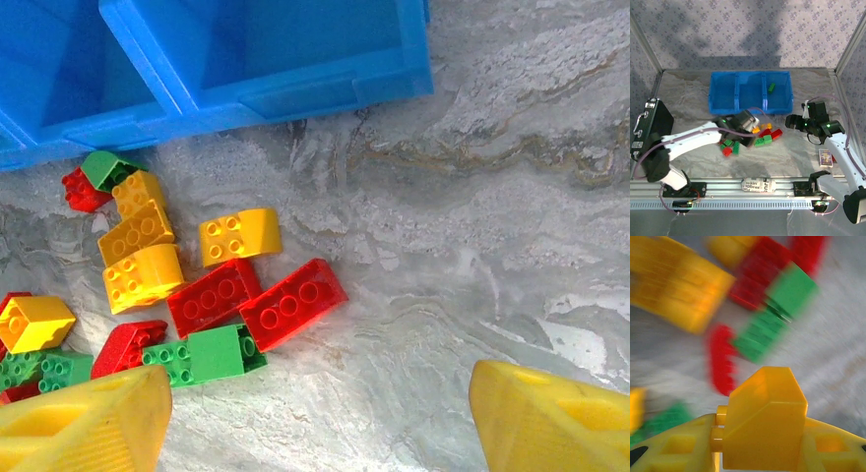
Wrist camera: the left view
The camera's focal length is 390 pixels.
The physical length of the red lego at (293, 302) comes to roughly 7cm.
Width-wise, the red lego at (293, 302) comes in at 3cm.
